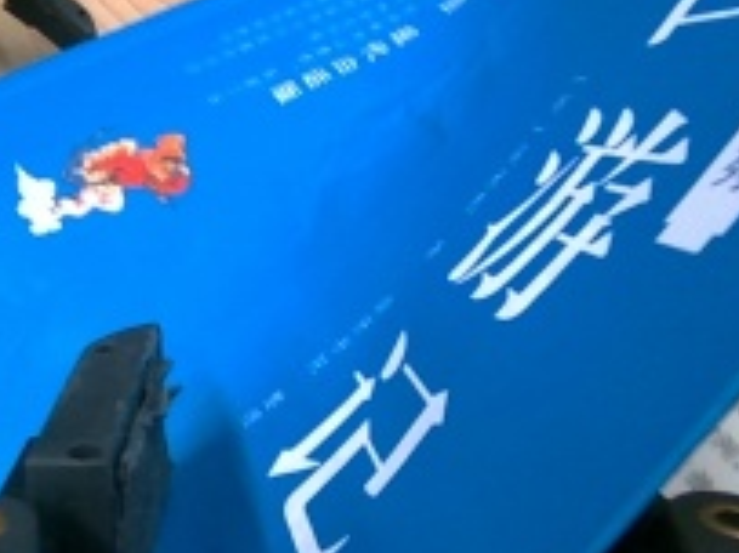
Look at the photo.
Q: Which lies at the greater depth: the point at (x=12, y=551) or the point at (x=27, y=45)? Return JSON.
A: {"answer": "point at (x=27, y=45)"}
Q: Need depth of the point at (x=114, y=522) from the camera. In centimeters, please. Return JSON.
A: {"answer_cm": 7.2}
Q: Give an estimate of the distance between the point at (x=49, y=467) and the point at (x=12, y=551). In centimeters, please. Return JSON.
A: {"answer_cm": 1.0}
